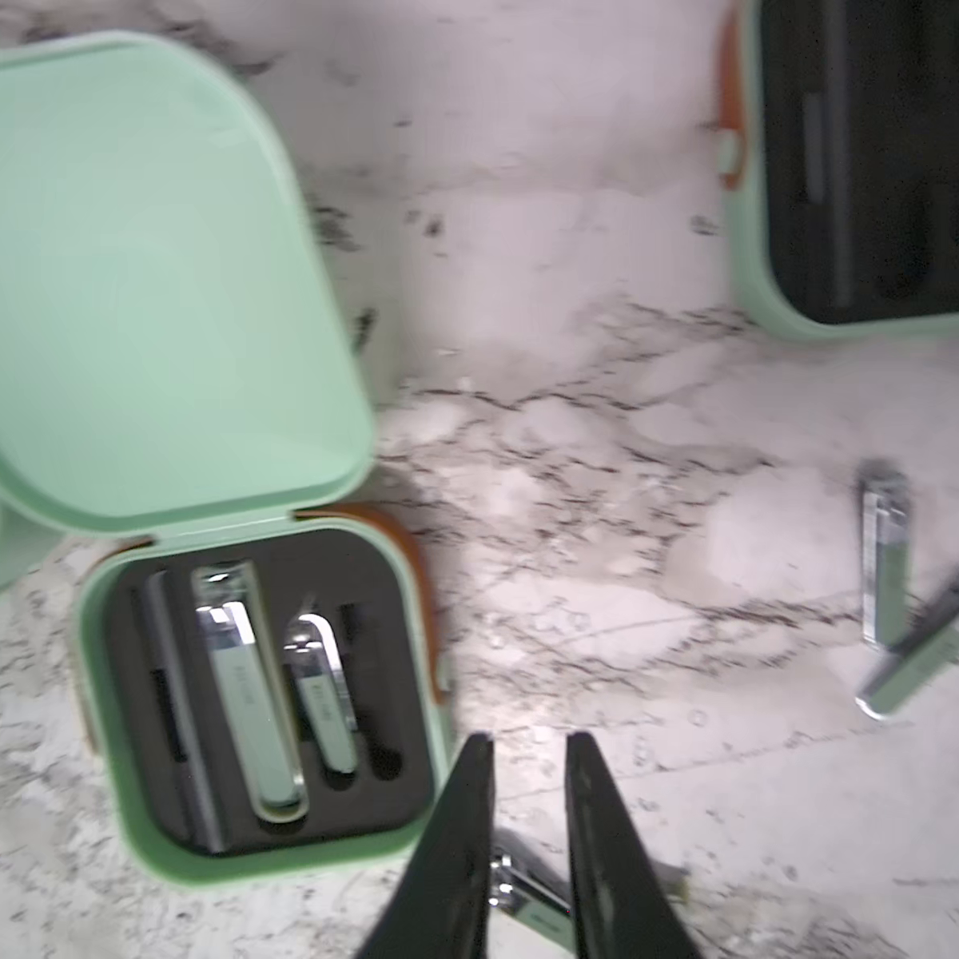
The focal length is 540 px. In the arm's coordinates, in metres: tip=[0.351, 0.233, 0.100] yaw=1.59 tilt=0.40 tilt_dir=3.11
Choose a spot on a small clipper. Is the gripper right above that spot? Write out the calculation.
Small clipper: pixel (885, 487)
Going straight down, the gripper lands at: (532, 607)
Error right in the image: about 0.119 m
Error up in the image: about 0.040 m
Image right, in the arm's axes = (cos(yaw), sin(yaw)) = (cos(1.59), sin(1.59)) = (-0.019, 1.000)
Image up, in the arm's axes = (-sin(yaw), cos(yaw)) = (-1.000, -0.019)
Move = error right * image right + error up * image up = 0.119 * (-0.019, 1.000) + 0.040 * (-1.000, -0.019) = (-0.042, 0.118) m
New position = tip + move = (0.351, 0.233) + (-0.042, 0.118) = (0.309, 0.351) m
Distance to move = sqrt((-0.042)^2 + 0.118^2) = 0.125 m
Lined up (within 0.02 m)? 0.125 >= 0.02, so no
